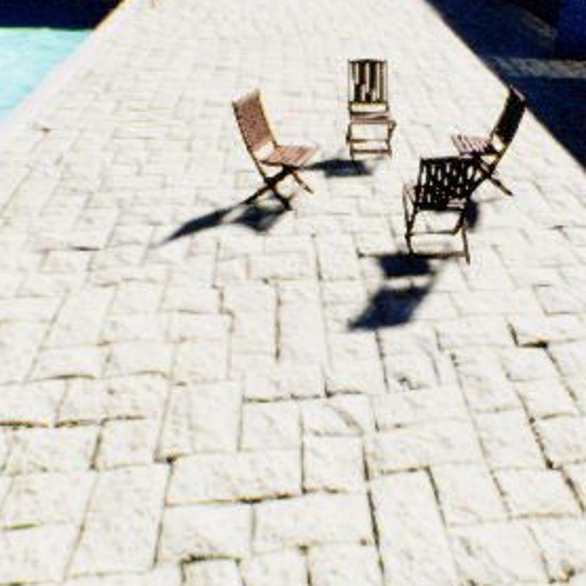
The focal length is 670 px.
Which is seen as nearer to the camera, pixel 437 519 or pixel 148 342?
pixel 437 519

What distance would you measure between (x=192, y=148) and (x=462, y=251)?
160 inches

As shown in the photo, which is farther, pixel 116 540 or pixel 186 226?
pixel 186 226

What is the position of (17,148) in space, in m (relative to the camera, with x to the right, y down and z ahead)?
(-3.23, -1.83, 8.92)

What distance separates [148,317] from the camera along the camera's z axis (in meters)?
5.88

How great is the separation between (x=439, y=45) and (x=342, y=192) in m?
7.28

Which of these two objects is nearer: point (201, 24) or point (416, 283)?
point (416, 283)

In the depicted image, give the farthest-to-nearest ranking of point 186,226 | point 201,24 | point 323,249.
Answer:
point 201,24 > point 186,226 > point 323,249

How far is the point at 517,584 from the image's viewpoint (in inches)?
144

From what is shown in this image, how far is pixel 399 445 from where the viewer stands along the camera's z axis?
178 inches

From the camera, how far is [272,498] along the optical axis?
4294 mm

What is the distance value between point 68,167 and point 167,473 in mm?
4993

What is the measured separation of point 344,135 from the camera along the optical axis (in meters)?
9.08

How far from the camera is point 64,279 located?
6416 mm

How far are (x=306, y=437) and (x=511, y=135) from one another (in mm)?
4251

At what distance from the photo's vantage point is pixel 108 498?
4421 millimetres

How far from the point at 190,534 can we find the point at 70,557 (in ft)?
1.99

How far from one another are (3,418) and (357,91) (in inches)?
213

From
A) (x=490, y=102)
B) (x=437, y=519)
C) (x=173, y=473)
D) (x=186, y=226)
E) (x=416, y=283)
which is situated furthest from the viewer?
(x=490, y=102)

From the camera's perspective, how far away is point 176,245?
681 centimetres

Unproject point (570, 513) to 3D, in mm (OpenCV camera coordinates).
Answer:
(1667, 1309, 3971)

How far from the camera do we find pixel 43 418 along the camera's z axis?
16.5ft

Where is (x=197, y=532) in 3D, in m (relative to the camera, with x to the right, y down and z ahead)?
(-0.48, 1.30, 4.16)
